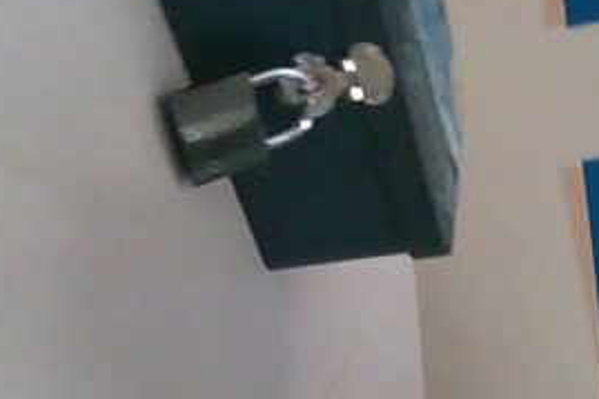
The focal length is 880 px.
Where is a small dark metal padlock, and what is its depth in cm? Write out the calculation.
Pixel: (219, 130)
Edges: (172, 143), (393, 78)
Size in the image = √((393 - 172)² + (143 - 78)²) = 230 px
Real size ≈ 7.7 cm
Depth = focal length × real size / size in the image = 880 × 7.7 / 230 = 29.5 cm
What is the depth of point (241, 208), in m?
0.34
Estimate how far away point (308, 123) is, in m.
0.30
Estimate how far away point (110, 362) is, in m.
0.24
